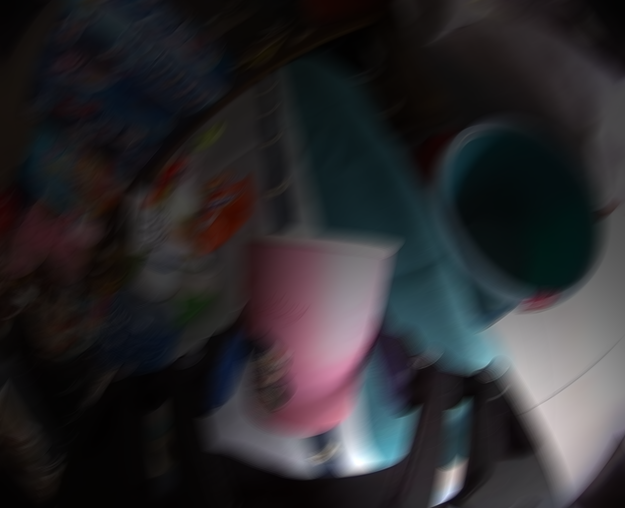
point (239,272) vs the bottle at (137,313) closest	The bottle at (137,313).
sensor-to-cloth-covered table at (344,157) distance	24.1cm.
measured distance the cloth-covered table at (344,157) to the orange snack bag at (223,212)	15.3cm.
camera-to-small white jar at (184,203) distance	31.4cm.
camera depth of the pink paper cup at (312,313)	7.8cm.
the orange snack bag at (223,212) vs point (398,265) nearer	Point (398,265).
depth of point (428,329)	15.7cm.
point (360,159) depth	23.0cm.
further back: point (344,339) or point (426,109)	Point (426,109).
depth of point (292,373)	8.1cm.
